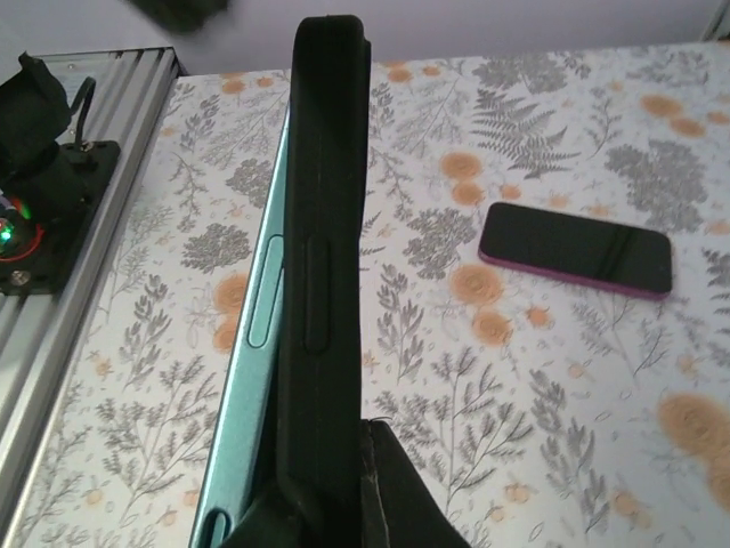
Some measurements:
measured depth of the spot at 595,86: 57.0 cm.
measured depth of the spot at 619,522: 29.7 cm.
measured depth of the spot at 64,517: 29.9 cm.
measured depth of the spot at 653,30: 65.9 cm.
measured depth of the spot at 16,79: 34.7 cm.
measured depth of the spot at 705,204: 45.3 cm.
